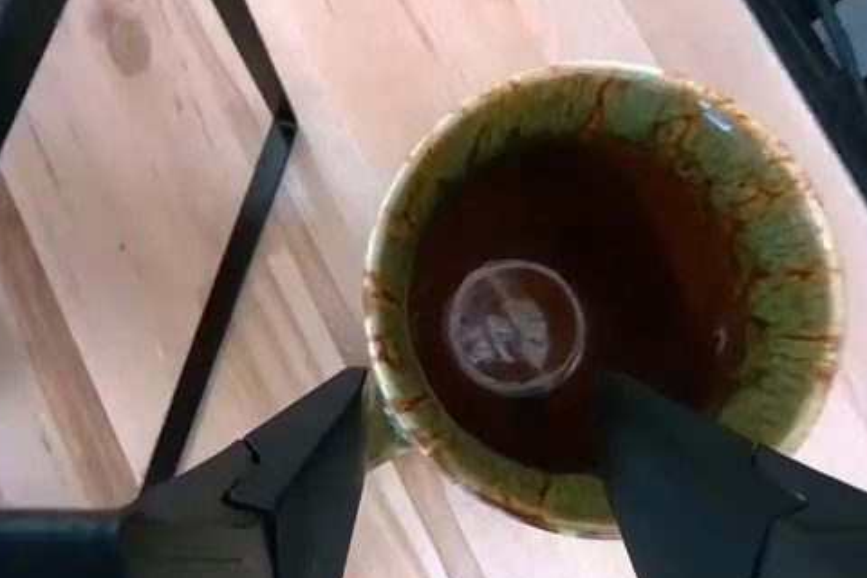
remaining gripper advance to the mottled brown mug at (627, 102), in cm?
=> 3.9
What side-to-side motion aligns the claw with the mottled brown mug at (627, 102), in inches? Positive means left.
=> -1.2
